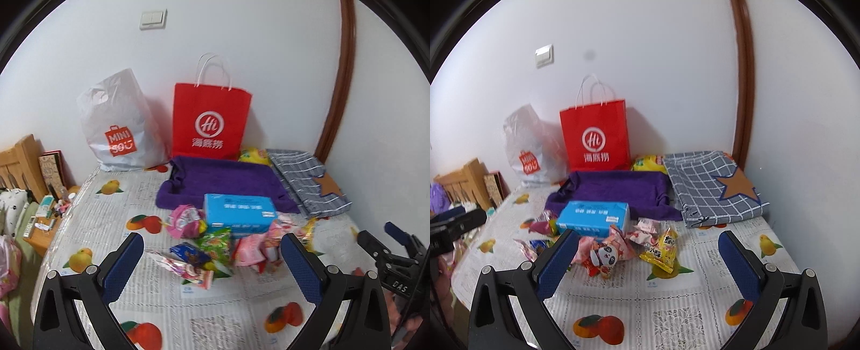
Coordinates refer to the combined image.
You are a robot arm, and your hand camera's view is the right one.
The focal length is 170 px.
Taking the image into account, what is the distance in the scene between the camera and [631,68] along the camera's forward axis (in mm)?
493

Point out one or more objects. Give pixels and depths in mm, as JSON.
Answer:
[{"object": "blue box", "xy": [594, 217], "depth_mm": 329}, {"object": "panda packet", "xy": [606, 256], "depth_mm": 248}, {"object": "yellow packet", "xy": [662, 251], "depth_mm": 282}, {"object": "red bag", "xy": [595, 140], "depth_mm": 526}]

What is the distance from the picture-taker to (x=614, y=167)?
22.65 inches

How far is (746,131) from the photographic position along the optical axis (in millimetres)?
572

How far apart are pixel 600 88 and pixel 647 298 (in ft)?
2.123

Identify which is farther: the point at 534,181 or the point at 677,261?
the point at 534,181

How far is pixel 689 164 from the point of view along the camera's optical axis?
0.583 m

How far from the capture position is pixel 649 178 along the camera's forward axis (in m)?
0.559

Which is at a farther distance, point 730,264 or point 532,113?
point 532,113

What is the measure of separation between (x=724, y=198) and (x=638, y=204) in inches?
9.71

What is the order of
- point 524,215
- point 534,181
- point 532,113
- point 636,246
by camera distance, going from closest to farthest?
point 636,246
point 524,215
point 532,113
point 534,181

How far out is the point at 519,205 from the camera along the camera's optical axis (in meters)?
0.450

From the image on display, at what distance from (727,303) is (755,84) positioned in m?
0.696

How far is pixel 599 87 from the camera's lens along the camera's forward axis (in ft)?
1.722

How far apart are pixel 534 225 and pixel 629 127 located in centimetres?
48.2

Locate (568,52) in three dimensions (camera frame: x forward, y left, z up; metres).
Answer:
(0.430, 0.306, 0.501)

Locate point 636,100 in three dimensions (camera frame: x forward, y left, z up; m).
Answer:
(0.560, 0.044, 0.309)

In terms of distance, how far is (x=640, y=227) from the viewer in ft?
1.137
